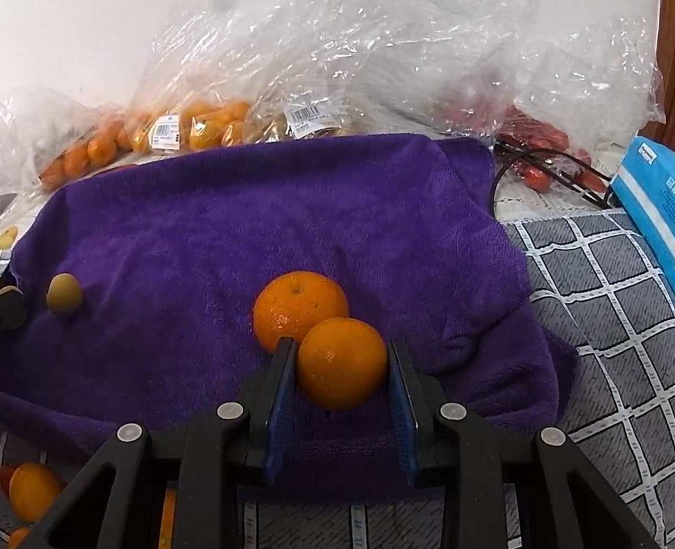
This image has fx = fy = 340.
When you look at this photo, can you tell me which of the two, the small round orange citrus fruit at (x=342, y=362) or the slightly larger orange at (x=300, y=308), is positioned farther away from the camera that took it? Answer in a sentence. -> Of the two, the small round orange citrus fruit at (x=342, y=362) and the slightly larger orange at (x=300, y=308), the farther is the slightly larger orange.
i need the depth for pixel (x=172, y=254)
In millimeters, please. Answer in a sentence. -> Pixel (x=172, y=254) is at a depth of 201 millimetres.
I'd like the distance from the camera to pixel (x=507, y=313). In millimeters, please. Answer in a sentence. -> The scene depth at pixel (x=507, y=313) is 124 millimetres.
